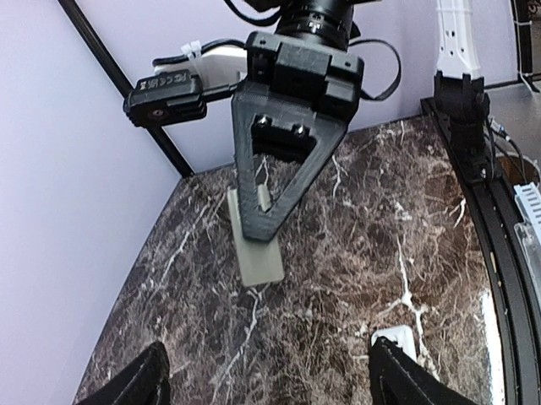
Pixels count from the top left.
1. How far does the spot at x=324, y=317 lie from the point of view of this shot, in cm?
35.9 centimetres
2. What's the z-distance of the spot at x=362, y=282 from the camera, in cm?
36.9 centimetres
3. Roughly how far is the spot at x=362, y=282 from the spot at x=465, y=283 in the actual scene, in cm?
14.1 centimetres
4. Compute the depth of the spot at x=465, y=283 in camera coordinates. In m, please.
0.290 metres
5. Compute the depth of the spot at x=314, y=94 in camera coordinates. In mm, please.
145 millimetres
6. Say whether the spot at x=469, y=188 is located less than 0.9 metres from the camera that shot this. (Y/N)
Y
